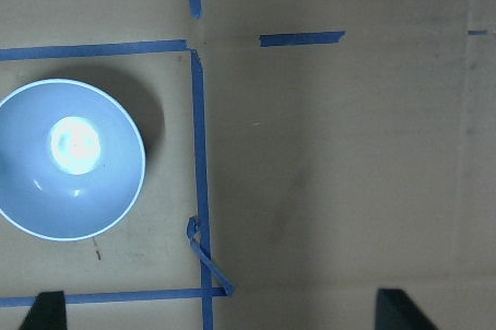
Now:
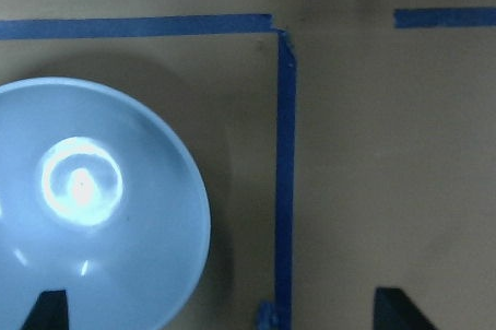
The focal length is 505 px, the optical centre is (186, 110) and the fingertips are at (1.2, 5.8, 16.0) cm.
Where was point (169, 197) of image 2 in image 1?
[125, 152]
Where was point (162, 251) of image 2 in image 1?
[122, 182]
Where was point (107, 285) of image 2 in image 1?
[89, 203]
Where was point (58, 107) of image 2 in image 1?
[59, 98]
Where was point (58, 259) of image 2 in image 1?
[61, 189]
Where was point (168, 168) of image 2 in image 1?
[124, 134]
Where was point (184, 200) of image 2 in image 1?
[132, 153]
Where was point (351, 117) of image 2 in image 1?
[238, 101]
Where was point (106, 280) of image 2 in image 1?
[89, 200]
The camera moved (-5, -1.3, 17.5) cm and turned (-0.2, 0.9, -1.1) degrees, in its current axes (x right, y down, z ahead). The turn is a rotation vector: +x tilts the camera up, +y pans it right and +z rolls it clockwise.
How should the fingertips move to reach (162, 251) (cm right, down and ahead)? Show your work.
Same point in image 1: (122, 182)
Lens distortion: small
Without the rotation = (122, 182) rotated by (0.2, -0.9, 1.1) degrees = (113, 179)
Shift in y = 179 - 251 = -72 px
Pixels from centre = 179 - 110 = 69 px
Depth = (focal length * move down - pixels from centre * move ahead) / shift = (505 * (-1.3) - 69 * 17.5) / (-72) = (-656.5 - 1207.5) / (-72) = -1864 / (-72) = 25.9 cm
Right of the camera = (x - centre x) * depth / focal length = (162 - 186) * 25.9 / 505 = -1.2 cm
Down from the camera = (y - centre y) * depth / focal length = (251 - 110) * 25.9 / 505 = 7.2 cm
Offset = (right, down, depth) - fingertips = (-1.2, 7.2, 25.9) - (1.2, 5.8, 16.0) = (-2.4, 1.4, 9.9) cm
Is that point where the fingertips would close? no
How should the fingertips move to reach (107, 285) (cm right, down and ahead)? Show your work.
Same point in image 1: (89, 203)
Lens distortion: small
Without the rotation = (89, 203) rotated by (0.2, -0.9, 1.1) degrees = (79, 200)
Shift in y = 200 - 285 = -85 px
Pixels from centre = 200 - 110 = 90 px
Depth = (focal length * move down - pixels from centre * move ahead) / shift = (505 * (-1.3) - 90 * 17.5) / (-85) = (-656.5 - 1575) / (-85) = -2231.5 / (-85) = 26.3 cm
Right of the camera = (x - centre x) * depth / focal length = (107 - 186) * 26.3 / 505 = -4.1 cm
Down from the camera = (y - centre y) * depth / focal length = (285 - 110) * 26.3 / 505 = 9.1 cm
Offset = (right, down, depth) - fingertips = (-4.1, 9.1, 26.3) - (1.2, 5.8, 16.0) = (-5.3, 3.3, 10.3) cm
Is that point where the fingertips would close? no
